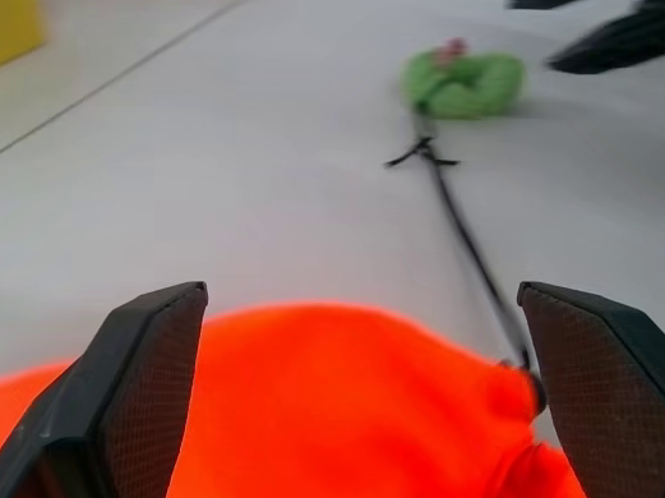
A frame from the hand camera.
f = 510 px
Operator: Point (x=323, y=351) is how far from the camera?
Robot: 7.1 inches
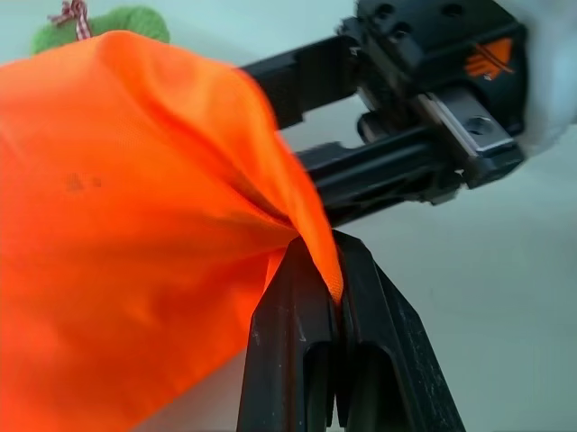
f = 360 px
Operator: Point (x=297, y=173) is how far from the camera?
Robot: 3.0 inches
